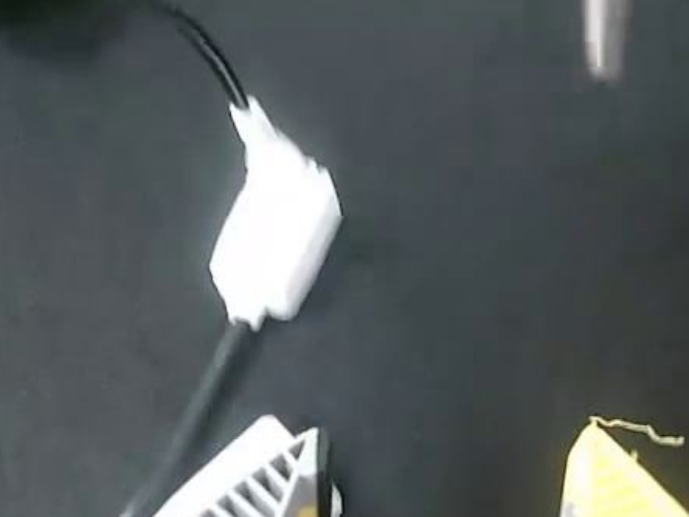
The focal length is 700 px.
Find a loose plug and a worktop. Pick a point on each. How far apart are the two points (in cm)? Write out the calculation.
Loose plug: at (276, 247), depth ≈ 23.2 cm
Worktop: at (576, 247), depth ≈ 23.7 cm
Gap in the image plane ≈ 10.0 cm
Depth gap = 23.7 − 23.2 = 0.5 cm
Distance = √(gap in the image plane² + depth gap²) = √(10.0² + 0.5²) = 10.0 cm
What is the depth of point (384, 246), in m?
0.25
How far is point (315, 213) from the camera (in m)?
0.24
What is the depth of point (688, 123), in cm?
25.6
